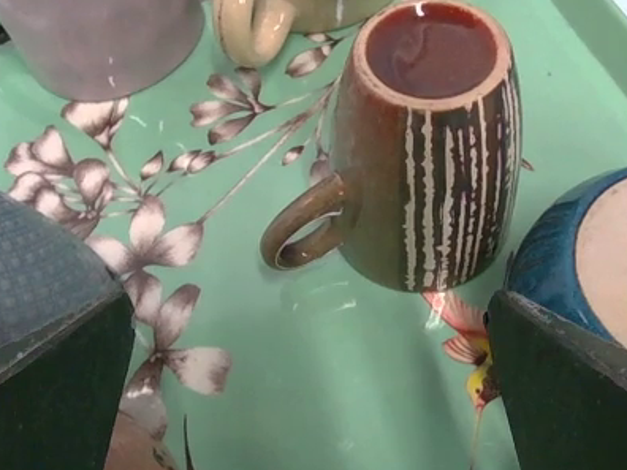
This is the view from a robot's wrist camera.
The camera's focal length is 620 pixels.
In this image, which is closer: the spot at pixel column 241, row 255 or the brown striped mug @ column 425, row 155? The brown striped mug @ column 425, row 155.
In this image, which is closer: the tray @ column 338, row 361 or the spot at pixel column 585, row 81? The tray @ column 338, row 361.
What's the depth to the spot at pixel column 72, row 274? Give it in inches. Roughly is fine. 8 in.
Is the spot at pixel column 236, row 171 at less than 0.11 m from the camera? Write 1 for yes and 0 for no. 0
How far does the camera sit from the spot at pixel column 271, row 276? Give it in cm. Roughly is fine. 23 cm.
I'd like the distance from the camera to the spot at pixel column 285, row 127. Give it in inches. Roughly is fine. 10 in.
